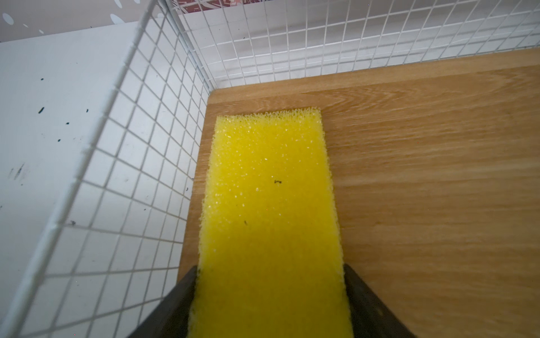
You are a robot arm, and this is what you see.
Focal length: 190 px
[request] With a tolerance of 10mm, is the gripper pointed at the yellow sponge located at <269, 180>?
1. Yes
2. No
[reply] 2.
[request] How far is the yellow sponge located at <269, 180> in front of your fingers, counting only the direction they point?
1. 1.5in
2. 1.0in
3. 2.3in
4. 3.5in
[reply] 2.
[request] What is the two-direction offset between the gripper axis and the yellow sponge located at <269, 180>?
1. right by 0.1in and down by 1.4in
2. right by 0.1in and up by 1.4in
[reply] 2.
